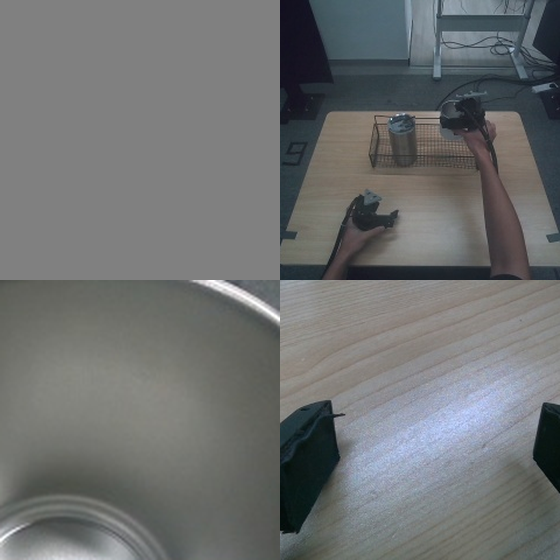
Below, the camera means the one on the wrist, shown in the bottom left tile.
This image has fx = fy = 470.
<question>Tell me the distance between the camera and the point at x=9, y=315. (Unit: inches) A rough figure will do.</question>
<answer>About 3in from the camera.</answer>
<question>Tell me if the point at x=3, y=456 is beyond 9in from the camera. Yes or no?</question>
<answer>no</answer>
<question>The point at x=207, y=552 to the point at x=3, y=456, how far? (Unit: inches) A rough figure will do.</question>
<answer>I get 2in.</answer>
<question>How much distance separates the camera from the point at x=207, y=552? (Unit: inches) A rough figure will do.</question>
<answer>Around 4in.</answer>
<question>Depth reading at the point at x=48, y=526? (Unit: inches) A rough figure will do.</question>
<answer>The depth is 5in.</answer>
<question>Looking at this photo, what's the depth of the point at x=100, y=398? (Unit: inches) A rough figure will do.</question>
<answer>4in or so.</answer>
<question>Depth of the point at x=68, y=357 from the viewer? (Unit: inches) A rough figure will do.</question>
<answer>About 4in.</answer>
